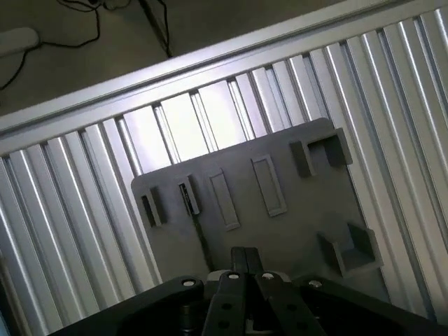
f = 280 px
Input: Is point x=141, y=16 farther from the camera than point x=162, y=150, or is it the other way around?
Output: Point x=141, y=16.
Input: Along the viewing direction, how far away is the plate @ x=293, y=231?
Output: 27.1 cm.
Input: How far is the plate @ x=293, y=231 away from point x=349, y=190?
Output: 6.9 cm.
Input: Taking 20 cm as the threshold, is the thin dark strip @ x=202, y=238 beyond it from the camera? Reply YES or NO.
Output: YES.
